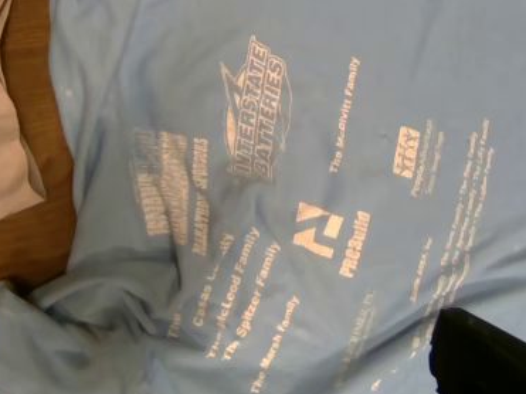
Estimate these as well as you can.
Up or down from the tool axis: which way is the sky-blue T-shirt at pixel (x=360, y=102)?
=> You'd move down.
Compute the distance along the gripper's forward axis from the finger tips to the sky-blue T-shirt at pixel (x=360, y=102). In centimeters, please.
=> 30.0 cm ahead.
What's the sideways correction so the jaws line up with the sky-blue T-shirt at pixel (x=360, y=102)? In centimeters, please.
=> My estimate is 12.1 cm to the right.
